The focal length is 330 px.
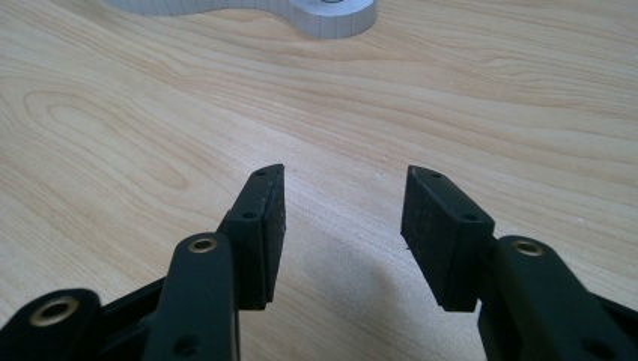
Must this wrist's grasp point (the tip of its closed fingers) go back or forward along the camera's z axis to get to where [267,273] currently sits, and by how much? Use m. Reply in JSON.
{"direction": "back", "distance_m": 0.035}

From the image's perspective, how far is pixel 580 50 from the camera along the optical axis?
19.4 cm

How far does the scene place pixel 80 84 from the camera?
7.43 inches

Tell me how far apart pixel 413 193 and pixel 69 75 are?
21.2 centimetres

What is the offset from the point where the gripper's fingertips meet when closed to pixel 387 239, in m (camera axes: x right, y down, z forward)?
(0.018, 0.017, 0.017)

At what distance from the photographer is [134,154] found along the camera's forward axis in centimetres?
15.8

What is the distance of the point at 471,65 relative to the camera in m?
0.19

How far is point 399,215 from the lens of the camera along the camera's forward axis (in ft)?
0.44

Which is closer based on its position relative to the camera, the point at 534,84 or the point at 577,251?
the point at 577,251

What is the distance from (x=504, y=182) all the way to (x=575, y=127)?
0.181 ft

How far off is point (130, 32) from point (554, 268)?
26.0cm

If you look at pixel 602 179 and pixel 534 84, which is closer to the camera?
pixel 602 179

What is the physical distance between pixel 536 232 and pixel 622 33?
0.545 feet

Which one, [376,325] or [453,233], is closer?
[453,233]

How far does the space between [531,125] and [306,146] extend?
0.11m

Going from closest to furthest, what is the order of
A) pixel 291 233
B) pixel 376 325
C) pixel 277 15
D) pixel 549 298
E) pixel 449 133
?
pixel 549 298
pixel 376 325
pixel 291 233
pixel 449 133
pixel 277 15

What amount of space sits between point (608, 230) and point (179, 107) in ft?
0.67

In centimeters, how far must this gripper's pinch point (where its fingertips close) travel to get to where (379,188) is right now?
3.6

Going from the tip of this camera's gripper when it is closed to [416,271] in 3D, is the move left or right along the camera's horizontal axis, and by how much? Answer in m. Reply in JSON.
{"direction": "right", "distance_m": 0.028}

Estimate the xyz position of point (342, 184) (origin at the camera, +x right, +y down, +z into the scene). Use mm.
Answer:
(11, 2, 145)

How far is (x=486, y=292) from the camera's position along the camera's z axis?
2.77 inches

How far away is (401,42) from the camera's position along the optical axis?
0.664 feet

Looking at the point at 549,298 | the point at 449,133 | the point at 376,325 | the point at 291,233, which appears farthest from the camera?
the point at 449,133

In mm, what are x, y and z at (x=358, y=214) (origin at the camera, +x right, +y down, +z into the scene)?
(17, 14, 136)

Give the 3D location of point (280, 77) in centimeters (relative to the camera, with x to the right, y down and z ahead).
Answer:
(-2.2, -5.9, 18.7)

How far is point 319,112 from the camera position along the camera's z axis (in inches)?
6.71

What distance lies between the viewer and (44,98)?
18.3 centimetres
